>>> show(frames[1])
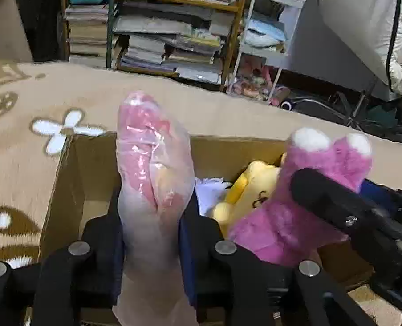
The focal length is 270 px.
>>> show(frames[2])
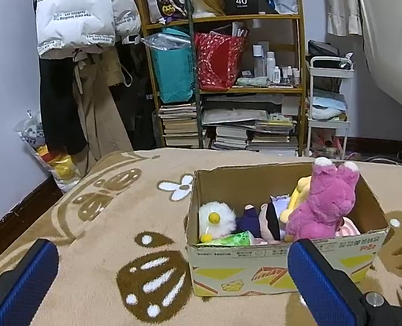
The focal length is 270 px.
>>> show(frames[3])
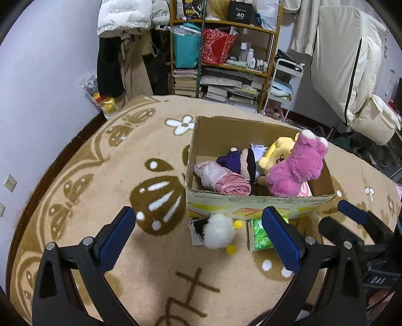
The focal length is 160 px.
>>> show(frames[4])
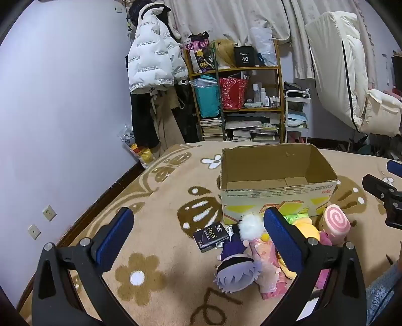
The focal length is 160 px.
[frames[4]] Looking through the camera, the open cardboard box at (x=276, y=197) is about 250 mm away.
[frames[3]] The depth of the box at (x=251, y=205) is 195 mm.
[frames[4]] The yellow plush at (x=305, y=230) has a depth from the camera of 205 mm.
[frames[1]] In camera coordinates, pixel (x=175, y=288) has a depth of 107 mm.
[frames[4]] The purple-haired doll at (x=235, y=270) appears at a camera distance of 189 mm.
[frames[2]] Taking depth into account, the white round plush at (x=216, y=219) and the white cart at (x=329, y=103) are 994 mm apart.
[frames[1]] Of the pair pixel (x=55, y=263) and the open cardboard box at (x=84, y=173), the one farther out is the open cardboard box at (x=84, y=173).
